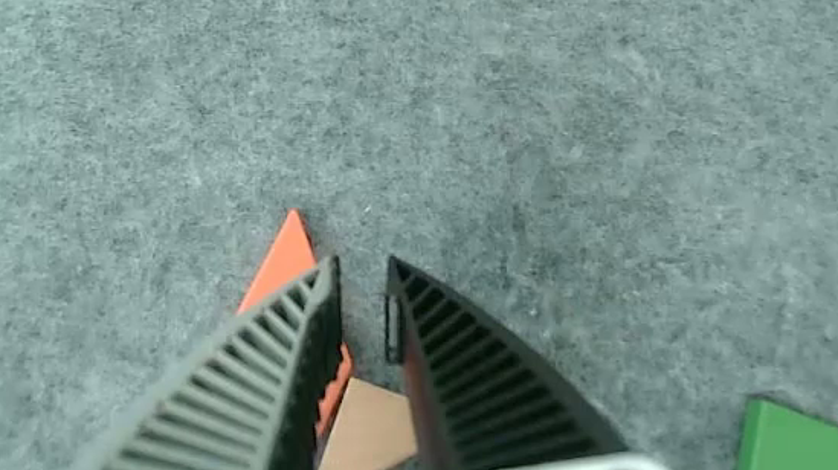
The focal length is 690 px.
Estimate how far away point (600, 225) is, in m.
0.213
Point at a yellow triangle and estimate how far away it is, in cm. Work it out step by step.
Position in the image: (371, 435)
Edge pixels: (329, 442), (395, 465)
Apparent size = sqrt((395 - 329)^2 + (465 - 442)^2) = 70 px
Real size ≈ 1.8 cm
Depth = focal length * real size / apparent size = 690 * 1.8 / 70 = 17.7 cm
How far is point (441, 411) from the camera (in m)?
0.093
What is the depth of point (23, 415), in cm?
17.8
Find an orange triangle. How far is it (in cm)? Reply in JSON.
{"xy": [290, 255], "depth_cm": 19.0}
